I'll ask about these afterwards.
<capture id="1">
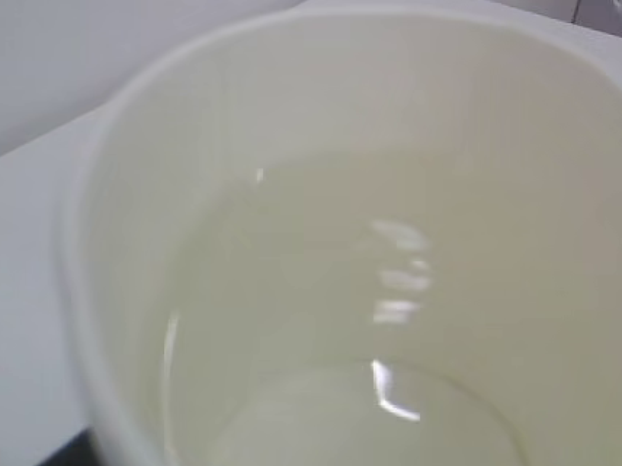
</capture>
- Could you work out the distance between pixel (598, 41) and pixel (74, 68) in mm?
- In the real scene, pixel (598, 41) and pixel (74, 68) are separated by 453 mm, point to point.
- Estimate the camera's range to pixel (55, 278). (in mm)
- The distance between the lens and pixel (55, 278) is 397 mm.
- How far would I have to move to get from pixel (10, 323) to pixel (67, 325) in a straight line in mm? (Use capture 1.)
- Between pixel (10, 323) and pixel (67, 325), the distance is 29 mm.
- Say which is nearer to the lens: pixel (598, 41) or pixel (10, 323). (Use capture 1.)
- Between pixel (598, 41) and pixel (10, 323), the lens is nearest to pixel (10, 323).
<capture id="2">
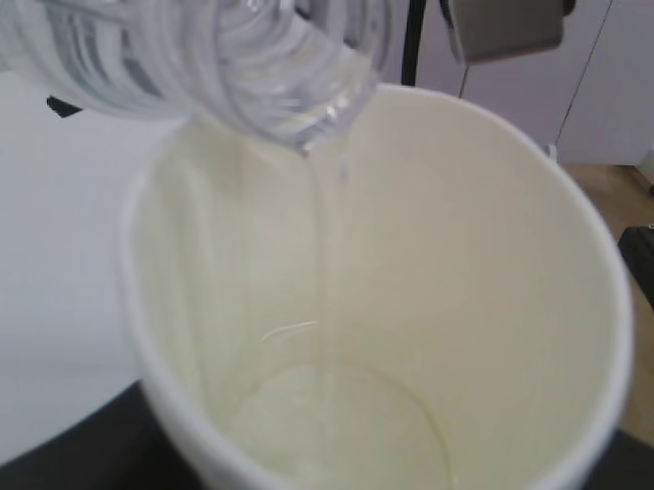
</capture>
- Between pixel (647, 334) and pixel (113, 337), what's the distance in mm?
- A straight line from pixel (647, 334) to pixel (113, 337) would be 1425 mm long.
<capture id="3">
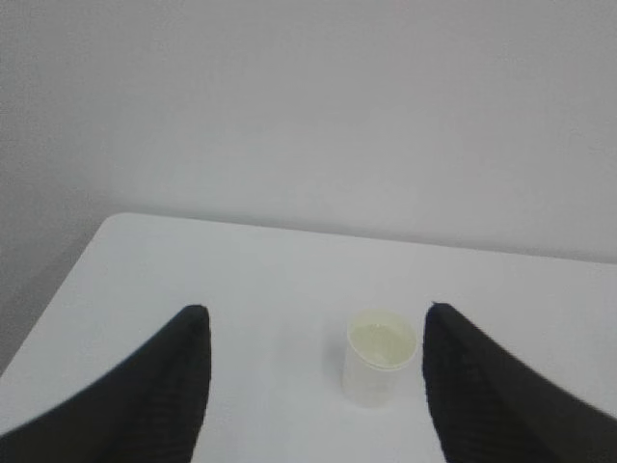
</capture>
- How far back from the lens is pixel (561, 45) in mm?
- The camera sees pixel (561, 45) at a depth of 557 mm.
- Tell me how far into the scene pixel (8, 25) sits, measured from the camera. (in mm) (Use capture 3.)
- Relative to the camera, pixel (8, 25) sits at a depth of 564 mm.
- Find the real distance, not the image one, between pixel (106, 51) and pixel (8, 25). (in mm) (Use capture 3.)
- The segment joining pixel (106, 51) and pixel (8, 25) has a length of 115 mm.
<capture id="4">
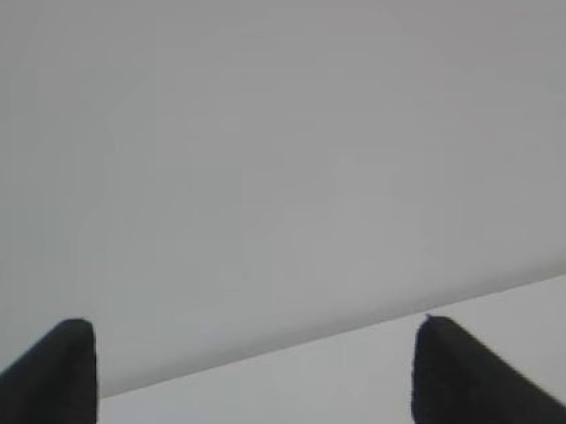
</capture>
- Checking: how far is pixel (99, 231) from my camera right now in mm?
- Pixel (99, 231) is at a depth of 558 mm.
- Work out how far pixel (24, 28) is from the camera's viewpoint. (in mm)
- The camera is separated from pixel (24, 28) by 467 mm.
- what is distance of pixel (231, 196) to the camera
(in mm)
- The distance from the camera to pixel (231, 196) is 561 mm.
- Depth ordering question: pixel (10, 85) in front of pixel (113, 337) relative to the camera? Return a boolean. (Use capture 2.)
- False
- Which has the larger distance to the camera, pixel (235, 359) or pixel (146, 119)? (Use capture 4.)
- Depth comparison of pixel (235, 359) and pixel (146, 119): the farther is pixel (235, 359).
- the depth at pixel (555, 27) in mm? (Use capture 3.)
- The distance from the camera to pixel (555, 27) is 545 mm.
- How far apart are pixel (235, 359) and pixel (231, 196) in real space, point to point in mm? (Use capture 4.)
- The actual distance between pixel (235, 359) and pixel (231, 196) is close to 188 mm.
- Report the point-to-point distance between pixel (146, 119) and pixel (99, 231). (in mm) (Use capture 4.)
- From pixel (146, 119) to pixel (99, 231) it is 111 mm.
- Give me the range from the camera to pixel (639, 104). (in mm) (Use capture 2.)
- The camera is separated from pixel (639, 104) by 1826 mm.
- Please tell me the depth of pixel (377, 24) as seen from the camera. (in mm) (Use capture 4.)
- The depth of pixel (377, 24) is 509 mm.
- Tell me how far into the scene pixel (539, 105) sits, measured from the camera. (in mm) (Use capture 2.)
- The distance from the camera to pixel (539, 105) is 1788 mm.
